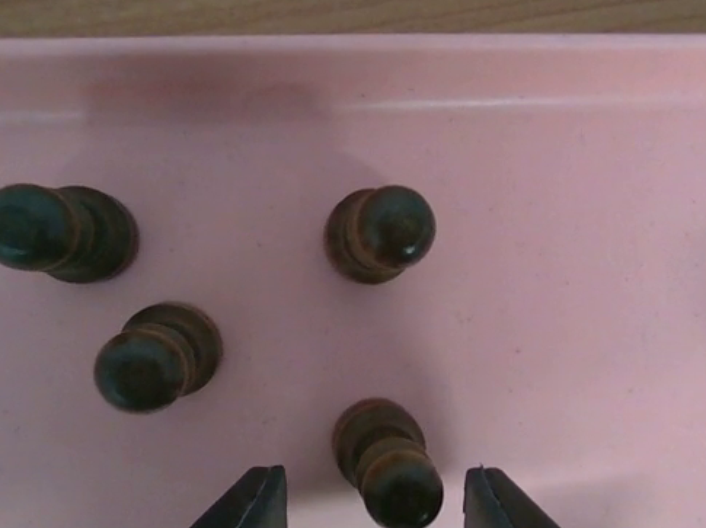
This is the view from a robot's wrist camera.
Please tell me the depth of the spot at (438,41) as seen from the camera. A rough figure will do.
0.09 meters
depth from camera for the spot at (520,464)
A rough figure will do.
0.10 meters
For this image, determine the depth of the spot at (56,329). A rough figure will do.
0.09 meters
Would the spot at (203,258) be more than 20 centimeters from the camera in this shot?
no
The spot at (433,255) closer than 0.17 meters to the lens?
yes
